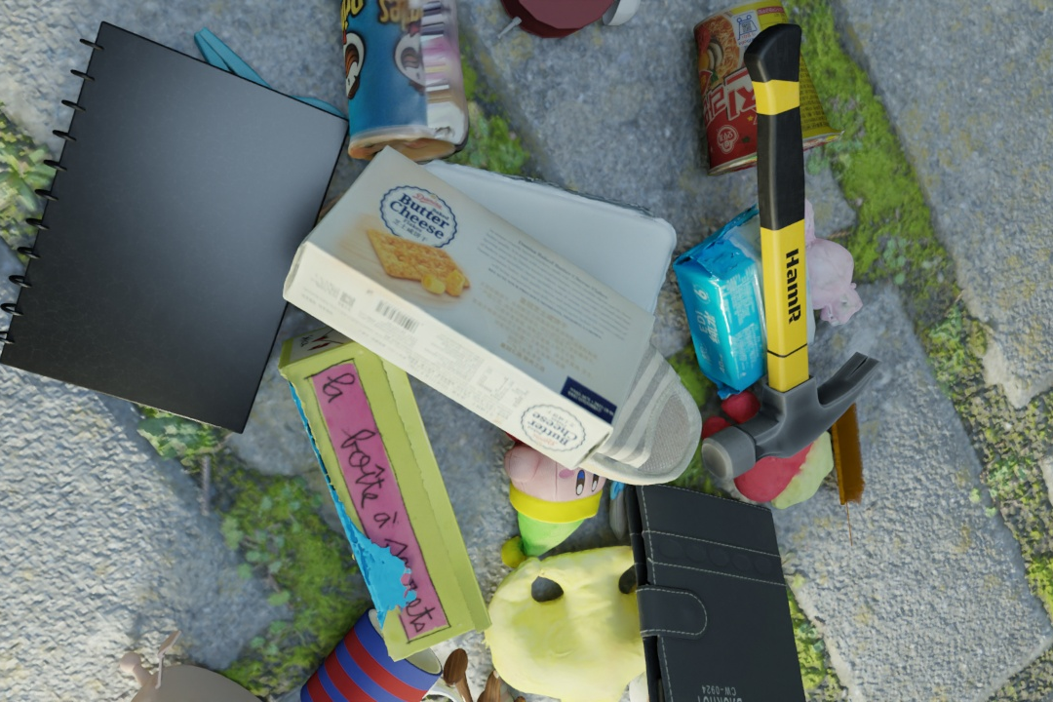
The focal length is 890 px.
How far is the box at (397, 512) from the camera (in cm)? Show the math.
Endpoints: (325, 328), (446, 639)
Actual span ≈ 23.4 cm
Apparent span = √((446 − 325)² + (639 − 328)²) = 334 px
Depth = focal length × actual span ÷ apparent span = 890 × 23.4 ÷ 334 = 62.4 cm
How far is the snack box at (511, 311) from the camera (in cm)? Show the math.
Endpoints: (324, 217), (626, 400)
Actual span ≈ 21.9 cm
Apparent span = √((626 − 324)² + (400 − 217)²) = 353 px
Depth = focal length × actual span ÷ apparent span = 890 × 21.9 ÷ 353 = 55.2 cm
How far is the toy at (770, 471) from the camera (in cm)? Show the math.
Endpoints: (704, 421), (819, 486)
Actual span ≈ 11.2 cm
Apparent span = √((819 − 704)² + (486 − 421)²) = 132 px
Depth = focal length × actual span ÷ apparent span = 890 × 11.2 ÷ 132 = 75.5 cm
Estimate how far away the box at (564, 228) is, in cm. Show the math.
Endpoints: (424, 165), (655, 311)
Actual span ≈ 20.4 cm
Apparent span = √((655 − 424)² + (311 − 165)²) = 273 px
Depth = focal length × actual span ÷ apparent span = 890 × 20.4 ÷ 273 = 66.5 cm
